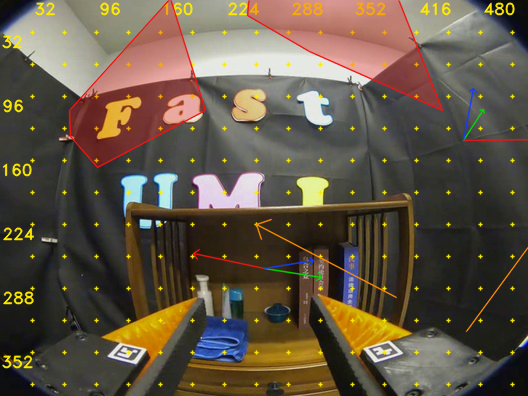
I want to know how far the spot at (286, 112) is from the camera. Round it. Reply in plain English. Roughly 47 in.
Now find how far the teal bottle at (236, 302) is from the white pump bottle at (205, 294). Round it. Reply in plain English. Around 4 in, point to point.
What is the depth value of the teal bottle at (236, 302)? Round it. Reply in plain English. 22 in from the camera.
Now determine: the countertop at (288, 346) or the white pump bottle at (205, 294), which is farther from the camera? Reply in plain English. The white pump bottle, by depth.
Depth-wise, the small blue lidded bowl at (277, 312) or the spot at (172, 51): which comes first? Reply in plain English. Going with the small blue lidded bowl at (277, 312).
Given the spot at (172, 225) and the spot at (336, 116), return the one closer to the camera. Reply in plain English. The spot at (172, 225), it seems.
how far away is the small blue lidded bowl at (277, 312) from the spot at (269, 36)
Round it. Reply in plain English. 84 in or so.
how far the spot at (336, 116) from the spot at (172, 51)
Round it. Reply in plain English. Roughly 56 in in a straight line.
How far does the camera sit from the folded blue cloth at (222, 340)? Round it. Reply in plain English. 15 in.
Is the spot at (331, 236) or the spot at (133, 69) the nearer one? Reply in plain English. The spot at (331, 236) is closer.
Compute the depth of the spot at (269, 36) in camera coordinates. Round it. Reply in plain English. 57 in or so.
